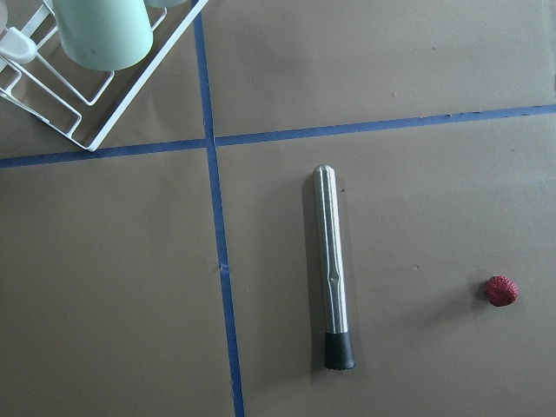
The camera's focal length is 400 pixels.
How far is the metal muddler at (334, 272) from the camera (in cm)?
40.6
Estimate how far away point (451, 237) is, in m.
0.442
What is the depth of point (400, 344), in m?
0.431
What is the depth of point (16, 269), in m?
0.410
